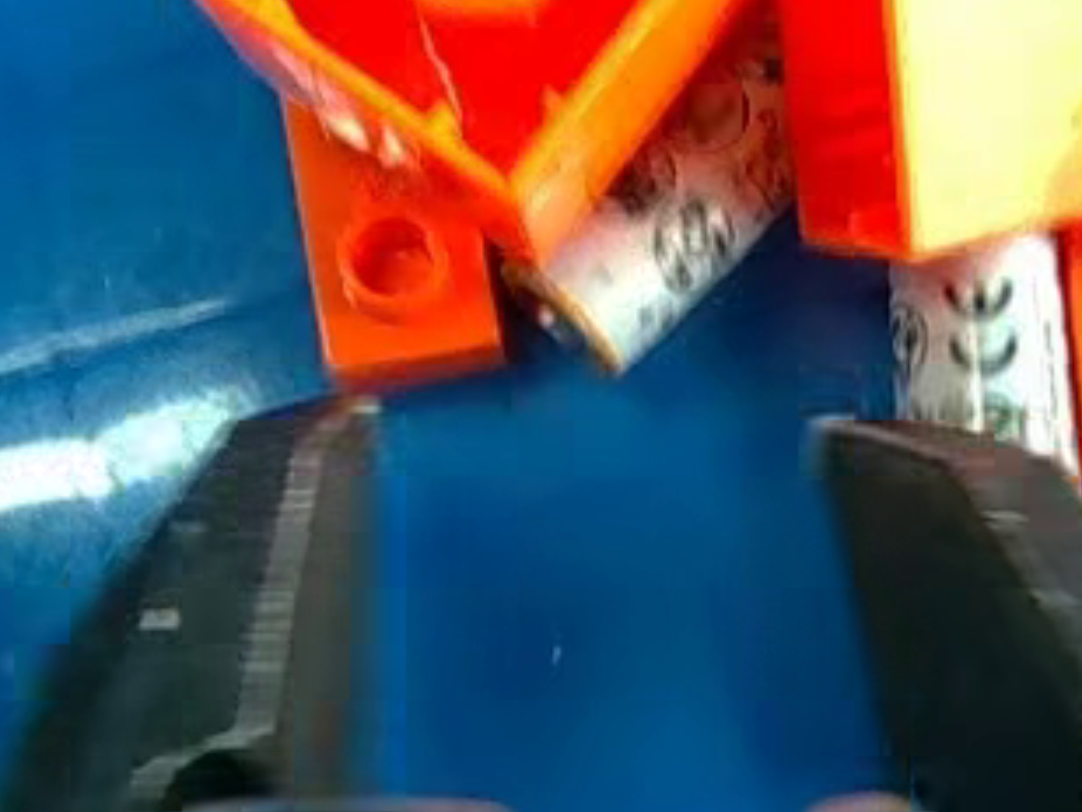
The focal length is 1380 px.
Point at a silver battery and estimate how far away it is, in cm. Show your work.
Pixel: (982, 330)
Edge pixels: (895, 368), (1066, 353)
Size in pixels = √((1066 - 895)² + (368 - 353)²) = 172 px
Physical size ≈ 1.3 cm
Depth = focal length × physical size / size in pixels = 1380 × 1.3 / 172 = 10.4 cm
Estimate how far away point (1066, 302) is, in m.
0.11
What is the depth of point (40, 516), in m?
0.12
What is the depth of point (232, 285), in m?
0.12
